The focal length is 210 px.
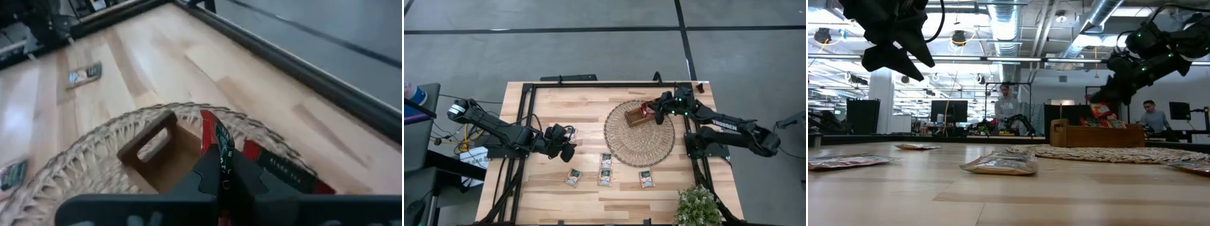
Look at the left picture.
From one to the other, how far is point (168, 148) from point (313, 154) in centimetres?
16.1

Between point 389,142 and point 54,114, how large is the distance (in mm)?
487

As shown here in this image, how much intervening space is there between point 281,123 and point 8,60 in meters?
0.692

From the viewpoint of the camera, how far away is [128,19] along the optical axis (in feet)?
2.039

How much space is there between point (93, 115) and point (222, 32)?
11.92 inches

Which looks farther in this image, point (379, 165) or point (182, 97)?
point (182, 97)

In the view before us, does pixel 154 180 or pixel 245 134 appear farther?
pixel 245 134

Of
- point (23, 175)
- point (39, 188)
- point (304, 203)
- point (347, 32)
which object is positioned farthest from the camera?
point (347, 32)

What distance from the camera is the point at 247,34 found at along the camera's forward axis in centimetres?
40.4

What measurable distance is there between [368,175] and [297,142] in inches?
2.79

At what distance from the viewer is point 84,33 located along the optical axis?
23.52 inches

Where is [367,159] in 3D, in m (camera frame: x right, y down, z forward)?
(0.172, 0.048, 0.214)

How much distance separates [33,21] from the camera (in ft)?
1.725

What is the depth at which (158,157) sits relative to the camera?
23.1 cm

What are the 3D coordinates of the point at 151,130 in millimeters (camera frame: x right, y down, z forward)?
(-48, 17, 204)

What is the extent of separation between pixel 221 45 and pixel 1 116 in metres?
0.448

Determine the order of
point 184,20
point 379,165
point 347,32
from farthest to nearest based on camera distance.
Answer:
point 347,32, point 184,20, point 379,165

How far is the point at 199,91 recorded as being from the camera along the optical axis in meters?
0.337

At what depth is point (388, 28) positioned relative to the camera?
68.73 inches

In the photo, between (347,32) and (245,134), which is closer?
(245,134)

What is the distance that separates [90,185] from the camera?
0.826ft

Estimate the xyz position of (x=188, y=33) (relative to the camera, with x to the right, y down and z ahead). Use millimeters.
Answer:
(-28, -184, 486)

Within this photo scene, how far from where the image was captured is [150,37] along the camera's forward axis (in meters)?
0.512
